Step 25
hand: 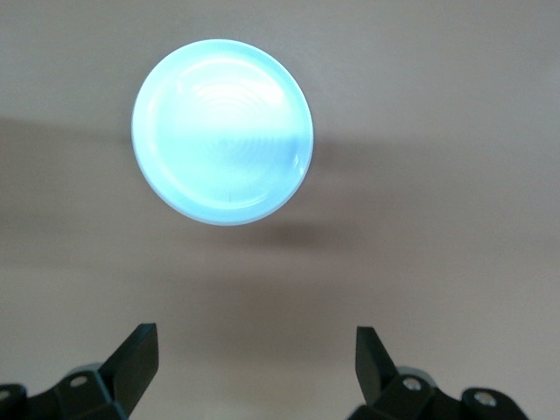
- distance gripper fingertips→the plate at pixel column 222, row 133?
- Something like 0.255 metres.
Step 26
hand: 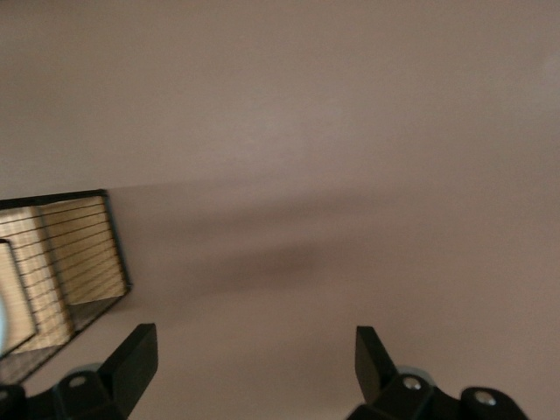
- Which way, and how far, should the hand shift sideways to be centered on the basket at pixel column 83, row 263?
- 0.231 metres to the left, approximately.
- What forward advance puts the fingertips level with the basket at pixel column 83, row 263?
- 0.249 metres along the approach axis.
